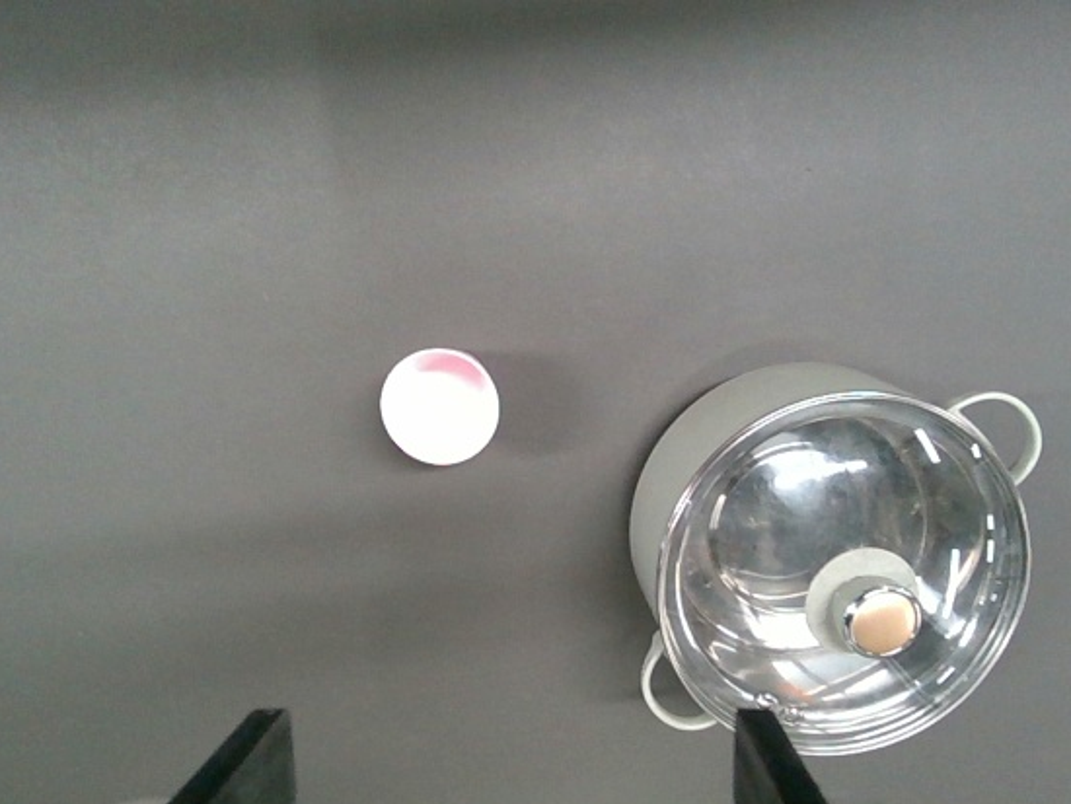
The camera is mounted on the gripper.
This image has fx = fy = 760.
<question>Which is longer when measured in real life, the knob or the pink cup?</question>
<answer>the pink cup</answer>
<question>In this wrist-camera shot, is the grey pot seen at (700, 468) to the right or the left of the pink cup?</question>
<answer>right</answer>
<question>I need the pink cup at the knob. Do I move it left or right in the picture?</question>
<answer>right</answer>
